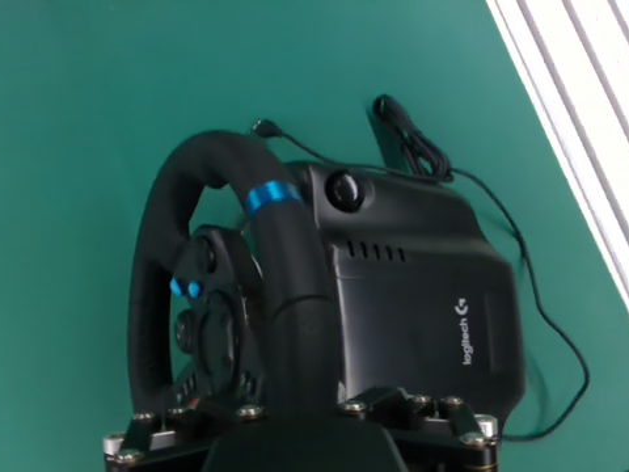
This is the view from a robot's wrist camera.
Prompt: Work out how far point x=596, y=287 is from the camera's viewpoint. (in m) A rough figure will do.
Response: 0.54 m.

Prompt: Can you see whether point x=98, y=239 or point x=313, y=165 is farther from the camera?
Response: Point x=98, y=239.

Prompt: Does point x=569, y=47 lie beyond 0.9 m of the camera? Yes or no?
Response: No.

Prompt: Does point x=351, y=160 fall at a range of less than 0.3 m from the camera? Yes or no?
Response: No.

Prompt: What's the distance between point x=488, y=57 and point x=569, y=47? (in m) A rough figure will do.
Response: 0.08 m.

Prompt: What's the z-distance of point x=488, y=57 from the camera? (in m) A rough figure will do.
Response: 0.57 m.

